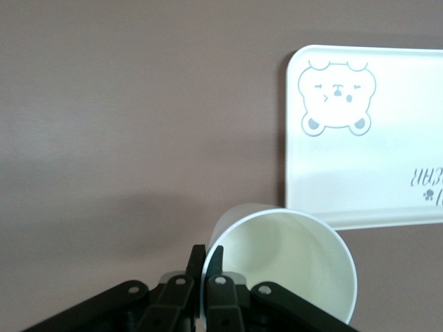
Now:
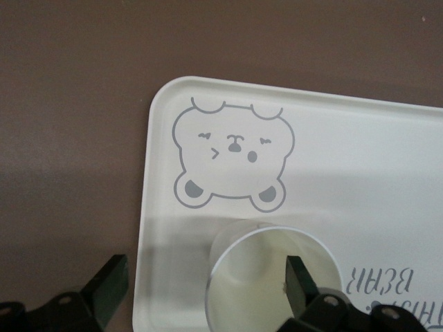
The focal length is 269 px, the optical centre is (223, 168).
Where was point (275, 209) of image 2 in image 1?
[365, 133]
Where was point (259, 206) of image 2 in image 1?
[355, 132]
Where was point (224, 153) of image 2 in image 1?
[331, 98]
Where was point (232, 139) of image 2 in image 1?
[335, 87]
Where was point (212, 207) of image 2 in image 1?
[326, 135]
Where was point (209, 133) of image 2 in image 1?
[321, 85]
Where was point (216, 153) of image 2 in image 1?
[326, 98]
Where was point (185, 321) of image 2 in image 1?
[313, 210]
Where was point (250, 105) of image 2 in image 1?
[346, 62]
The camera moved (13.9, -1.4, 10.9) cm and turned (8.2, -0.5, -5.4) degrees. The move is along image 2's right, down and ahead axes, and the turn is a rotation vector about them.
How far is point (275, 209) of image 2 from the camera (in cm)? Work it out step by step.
Same point in image 1: (365, 133)
Lens distortion: small
Without the rotation = (365, 133) rotated by (-8.2, 0.5, 5.4) degrees = (368, 185)
Parallax in x = 368 - 275 = 93 px
Pixels from centre = 368 - 223 = 145 px
Depth = (focal length · move right - pixels from centre · move ahead) / parallax = (269 · 13.9 - 145 · 10.9) / 93 = (3739.1 - 1580.5) / 93 = 2158.6 / 93 = 23.2 cm
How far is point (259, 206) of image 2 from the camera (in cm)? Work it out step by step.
Same point in image 1: (355, 132)
Lens distortion: small
Without the rotation = (355, 132) rotated by (-8.2, 0.5, 5.4) degrees = (358, 183)
Parallax in x = 358 - 259 = 99 px
Pixels from centre = 358 - 223 = 135 px
Depth = (focal length · move right - pixels from centre · move ahead) / parallax = (269 · 13.9 - 135 · 10.9) / 99 = (3739.1 - 1471.5) / 99 = 2267.6 / 99 = 22.9 cm
